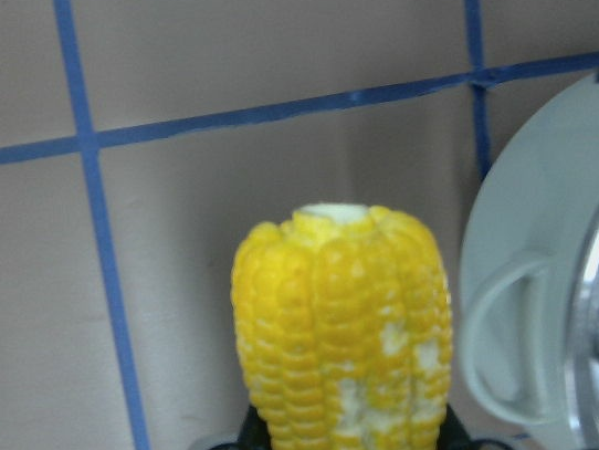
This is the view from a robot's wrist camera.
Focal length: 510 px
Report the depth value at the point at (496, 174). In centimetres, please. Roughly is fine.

30 cm

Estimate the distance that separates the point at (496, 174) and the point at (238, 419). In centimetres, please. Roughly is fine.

23 cm

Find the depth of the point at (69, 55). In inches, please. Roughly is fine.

12 in

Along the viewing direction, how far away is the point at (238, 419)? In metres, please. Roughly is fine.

0.34 m

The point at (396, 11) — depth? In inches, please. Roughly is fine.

12 in

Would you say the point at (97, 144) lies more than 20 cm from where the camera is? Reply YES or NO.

YES

